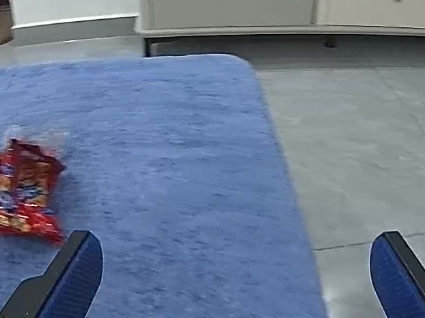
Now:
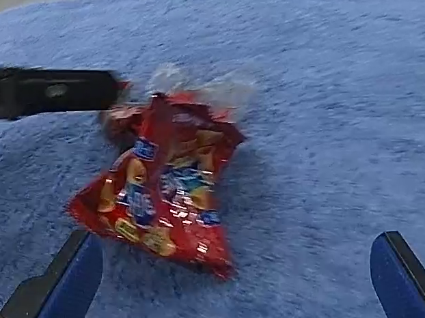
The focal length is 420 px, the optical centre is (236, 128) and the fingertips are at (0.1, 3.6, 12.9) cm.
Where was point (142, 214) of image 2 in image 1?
[10, 207]
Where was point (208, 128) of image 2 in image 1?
[41, 161]
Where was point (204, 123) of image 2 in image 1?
[39, 158]
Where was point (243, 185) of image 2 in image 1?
[66, 195]
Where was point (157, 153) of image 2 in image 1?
[15, 172]
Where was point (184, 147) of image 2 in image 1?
[28, 172]
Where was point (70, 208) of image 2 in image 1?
out of view
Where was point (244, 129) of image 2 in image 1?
[64, 162]
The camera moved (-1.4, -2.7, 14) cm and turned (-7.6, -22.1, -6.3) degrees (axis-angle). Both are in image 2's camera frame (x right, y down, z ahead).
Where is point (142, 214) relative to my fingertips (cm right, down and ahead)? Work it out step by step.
Match in image 1: (10, 207)
Lens distortion: too large to triangulate
Depth ≈ 16.4 cm
Right of the camera ≈ -3.8 cm
Down from the camera ≈ 3.5 cm
From the fingertips = (right, down, depth) − fingertips = (-3.8, 3.5, 16.4) − (0.1, 3.6, 12.9) = (-3.9, -0.1, 3.5) cm
Would the fingertips close on that exact spot? no
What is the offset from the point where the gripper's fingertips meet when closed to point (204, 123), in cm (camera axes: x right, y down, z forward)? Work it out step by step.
Match in image 1: (39, 158)
Lens distortion: large, but it mostly cancels out here
Without the rotation = (39, 158) rotated by (7.6, 22.1, 6.3) degrees = (215, 90)
Disparity in y = 90 − 123 = -33 px
Pixels from centre = 90 − 128 = -38 px
Depth = (focal length × move down − pixels from centre × move ahead) ÷ disparity = (420 × (-2.7) − (-38) × 14) ÷ (-33) = (-1134 − (-532)) ÷ (-33) = -602 ÷ (-33) = 18.2 cm
Right of the camera = (x − centre x) × depth ÷ focal length = (204 − 236) × 18.2 ÷ 420 = -1.4 cm
Down from the camera = (y − centre y) × depth ÷ focal length = (123 − 128) × 18.2 ÷ 420 = -0.2 cm
From the fingertips = (right, down, depth) − fingertips = (-1.4, -0.2, 18.2) − (0.1, 3.6, 12.9) = (-1.5, -3.8, 5.3) cm
Would the fingertips close on that exact spot? no
